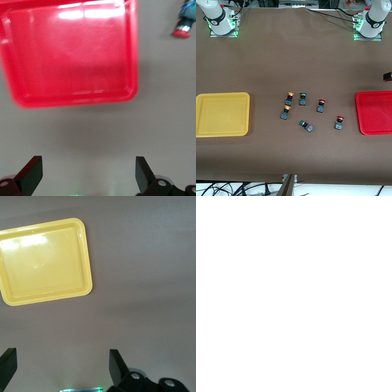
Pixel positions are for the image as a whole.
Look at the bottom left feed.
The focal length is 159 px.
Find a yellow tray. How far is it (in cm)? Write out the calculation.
Pixel: (41, 261)
Edge pixels: (34, 224), (47, 301)
Apparent size = √((47 − 34)² + (301 − 224)²) = 78 px
True size ≈ 26.7 cm
Distance = focal length × true size ÷ apparent size = 159 × 26.7 ÷ 78 = 54.4 cm
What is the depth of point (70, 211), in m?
0.53
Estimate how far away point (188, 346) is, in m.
0.65
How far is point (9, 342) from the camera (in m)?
0.66
